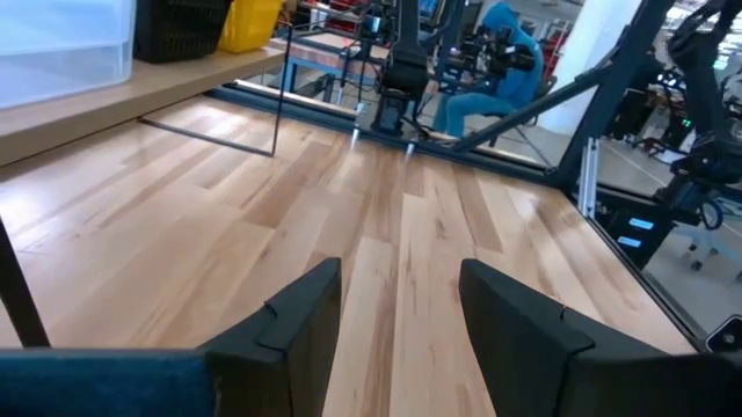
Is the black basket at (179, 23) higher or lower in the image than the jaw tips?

higher

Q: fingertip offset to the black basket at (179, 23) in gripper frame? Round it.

16 cm to the left, 9 cm up and 22 cm forward

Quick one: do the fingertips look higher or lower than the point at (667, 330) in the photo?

higher

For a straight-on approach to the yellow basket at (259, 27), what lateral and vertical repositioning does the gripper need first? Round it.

14 cm to the left and 11 cm up

